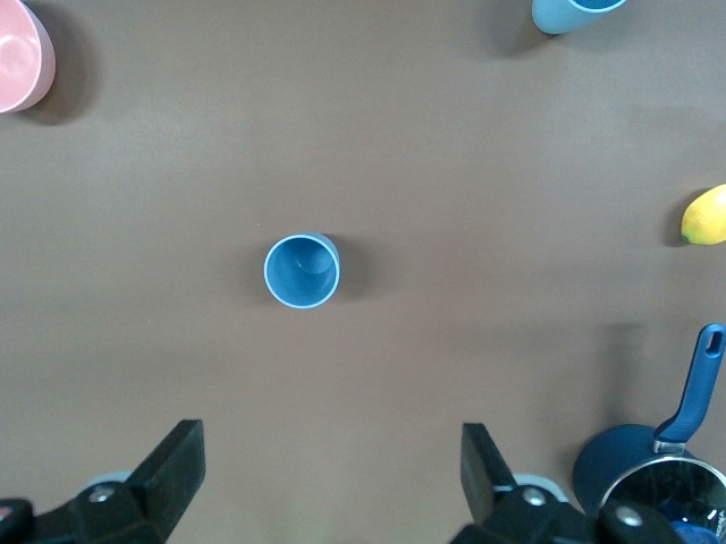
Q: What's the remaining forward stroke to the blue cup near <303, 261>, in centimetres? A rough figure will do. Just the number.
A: 40
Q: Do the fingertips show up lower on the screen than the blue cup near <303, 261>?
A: yes
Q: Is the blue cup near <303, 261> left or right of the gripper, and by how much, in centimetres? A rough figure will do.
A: left: 6
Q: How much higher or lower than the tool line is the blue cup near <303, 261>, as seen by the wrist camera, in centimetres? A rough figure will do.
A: up: 3
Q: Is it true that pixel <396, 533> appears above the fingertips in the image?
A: no
